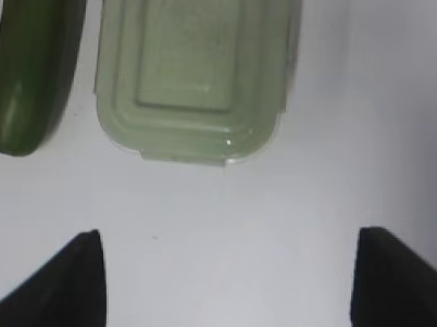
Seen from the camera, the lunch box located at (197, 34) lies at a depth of 28.0 centimeters.
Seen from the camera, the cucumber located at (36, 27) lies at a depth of 31.4 centimeters.
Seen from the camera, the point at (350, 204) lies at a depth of 32.3 centimeters.
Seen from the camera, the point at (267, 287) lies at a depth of 32.9 centimeters.
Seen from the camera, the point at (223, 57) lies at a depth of 27.7 centimeters.
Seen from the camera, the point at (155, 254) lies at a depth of 34.0 centimeters.
